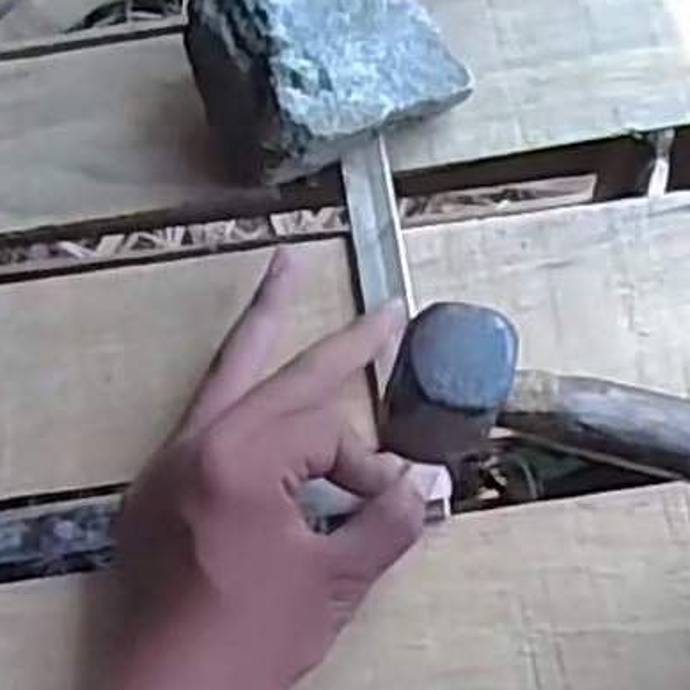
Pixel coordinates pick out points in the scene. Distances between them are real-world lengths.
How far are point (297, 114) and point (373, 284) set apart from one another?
77 mm

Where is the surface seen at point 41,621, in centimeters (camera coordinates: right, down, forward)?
(-11.6, 10.5, 46.5)

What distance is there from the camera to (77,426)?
1.599ft

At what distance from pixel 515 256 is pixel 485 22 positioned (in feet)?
0.39

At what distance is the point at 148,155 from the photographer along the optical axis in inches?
20.68

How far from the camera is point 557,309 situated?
1.617 ft

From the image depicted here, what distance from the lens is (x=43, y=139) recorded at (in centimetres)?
54.0

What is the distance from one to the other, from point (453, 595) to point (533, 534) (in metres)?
0.04

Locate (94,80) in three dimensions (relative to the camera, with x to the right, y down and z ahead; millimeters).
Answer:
(-113, -119, 535)

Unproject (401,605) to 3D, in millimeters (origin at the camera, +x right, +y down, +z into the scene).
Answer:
(21, 96, 458)

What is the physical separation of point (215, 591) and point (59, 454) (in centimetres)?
11.7

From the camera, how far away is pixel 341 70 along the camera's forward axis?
1.570 ft

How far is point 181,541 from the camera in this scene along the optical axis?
0.41 m

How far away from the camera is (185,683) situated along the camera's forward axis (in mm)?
391

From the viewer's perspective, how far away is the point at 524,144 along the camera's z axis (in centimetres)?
51.9

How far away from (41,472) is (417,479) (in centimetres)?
15.2

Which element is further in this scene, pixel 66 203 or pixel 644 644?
pixel 66 203

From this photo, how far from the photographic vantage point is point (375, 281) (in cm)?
49.2

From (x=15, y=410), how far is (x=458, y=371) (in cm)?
22.8
